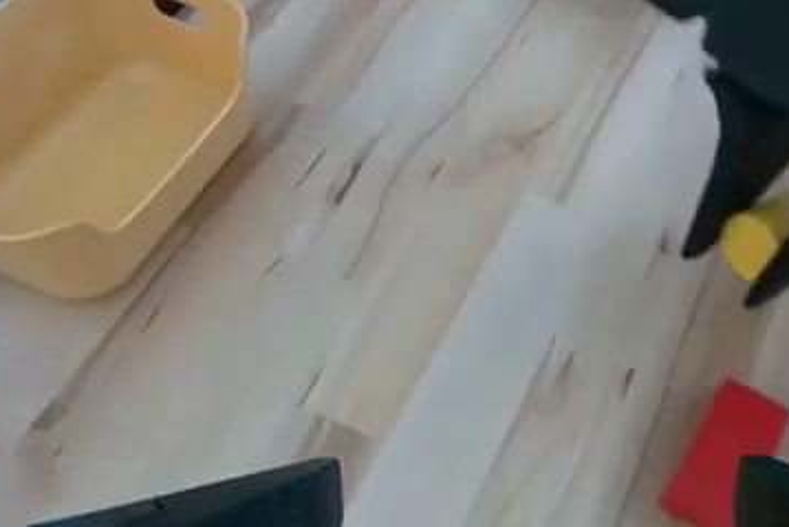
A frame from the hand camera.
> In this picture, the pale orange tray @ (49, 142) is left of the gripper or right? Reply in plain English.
To bring the tool in line with the pale orange tray, nudge it left.
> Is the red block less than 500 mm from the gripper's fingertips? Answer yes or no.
yes
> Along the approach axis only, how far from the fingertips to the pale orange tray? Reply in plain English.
To be level with the pale orange tray, the gripper must still advance 263 mm.
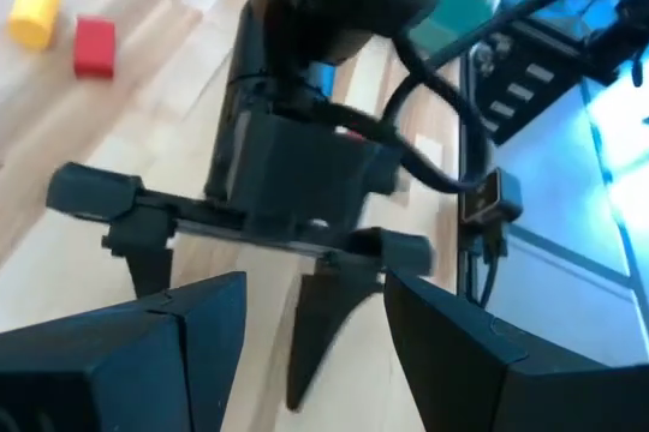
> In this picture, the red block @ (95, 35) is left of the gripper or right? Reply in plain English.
To bring the tool in line with the red block @ (95, 35), nudge it left.
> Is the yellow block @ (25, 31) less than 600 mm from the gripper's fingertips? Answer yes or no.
yes
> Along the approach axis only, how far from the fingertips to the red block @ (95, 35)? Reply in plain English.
To be level with the red block @ (95, 35), the gripper must still advance 278 mm.
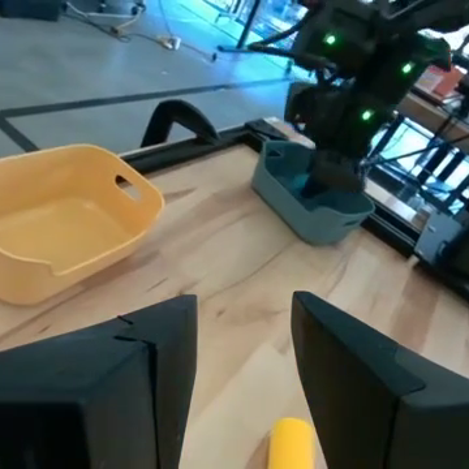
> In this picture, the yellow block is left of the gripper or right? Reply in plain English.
To bring the tool in line with the yellow block, nudge it right.
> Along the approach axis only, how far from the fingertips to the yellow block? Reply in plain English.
To be level with the yellow block, the gripper must still advance 120 mm.
